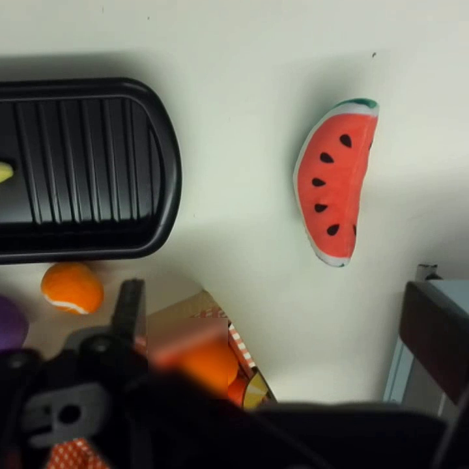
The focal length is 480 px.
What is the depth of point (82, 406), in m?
0.115
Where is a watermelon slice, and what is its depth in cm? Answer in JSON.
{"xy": [331, 165], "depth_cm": 37.1}
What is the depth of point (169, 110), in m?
0.395
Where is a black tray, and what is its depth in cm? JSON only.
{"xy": [80, 132], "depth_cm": 39.4}
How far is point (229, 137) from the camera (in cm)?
40.5
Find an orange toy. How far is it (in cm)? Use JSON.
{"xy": [71, 285], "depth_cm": 40.7}
